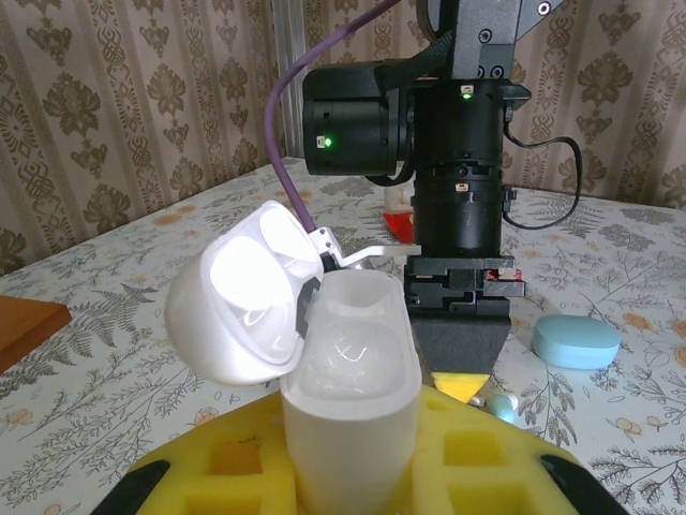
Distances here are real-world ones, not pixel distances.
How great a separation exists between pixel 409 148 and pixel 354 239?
0.260 metres

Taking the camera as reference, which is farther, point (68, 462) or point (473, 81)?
point (68, 462)

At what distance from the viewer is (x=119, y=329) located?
37.1cm

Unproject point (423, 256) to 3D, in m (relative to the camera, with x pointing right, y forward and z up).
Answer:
(0.043, 0.234, 0.001)

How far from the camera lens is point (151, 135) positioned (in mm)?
606

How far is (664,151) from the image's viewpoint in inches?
23.49

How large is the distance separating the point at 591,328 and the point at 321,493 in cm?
31.6

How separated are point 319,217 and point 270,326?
516 millimetres

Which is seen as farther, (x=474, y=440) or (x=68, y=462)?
(x=68, y=462)

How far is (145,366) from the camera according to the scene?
1.077 ft

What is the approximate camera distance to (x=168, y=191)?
0.652 meters

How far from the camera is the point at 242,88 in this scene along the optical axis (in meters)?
0.743

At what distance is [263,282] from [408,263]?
0.558ft

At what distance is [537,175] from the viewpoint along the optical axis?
0.695m

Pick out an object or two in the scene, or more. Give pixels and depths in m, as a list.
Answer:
- open white charging case (349, 376): 0.064 m

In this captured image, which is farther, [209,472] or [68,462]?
[68,462]

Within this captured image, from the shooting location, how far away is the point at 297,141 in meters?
0.879

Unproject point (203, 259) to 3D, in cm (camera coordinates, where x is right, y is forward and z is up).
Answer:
(-2.4, 6.8, 0.0)
